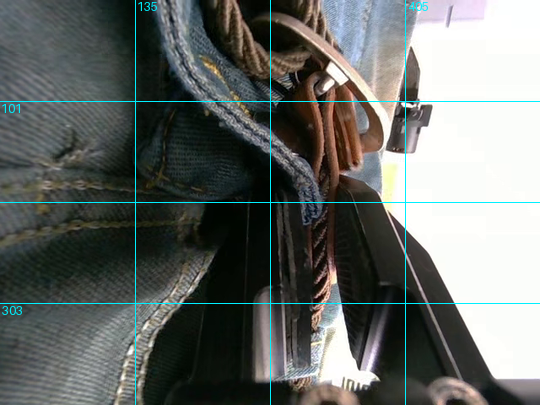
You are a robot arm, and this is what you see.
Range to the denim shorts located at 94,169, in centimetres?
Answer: 6.3 centimetres
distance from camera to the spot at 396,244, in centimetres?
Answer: 6.6 centimetres
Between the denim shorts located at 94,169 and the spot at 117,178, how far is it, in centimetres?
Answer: 0.5 centimetres
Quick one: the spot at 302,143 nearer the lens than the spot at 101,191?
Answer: nope
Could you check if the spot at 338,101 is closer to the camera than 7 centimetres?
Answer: nope
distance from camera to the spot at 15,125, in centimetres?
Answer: 5.3 centimetres
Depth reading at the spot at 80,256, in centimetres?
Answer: 6.3 centimetres
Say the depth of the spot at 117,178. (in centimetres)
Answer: 6.7 centimetres
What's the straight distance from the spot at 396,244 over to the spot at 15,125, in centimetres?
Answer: 7.0 centimetres
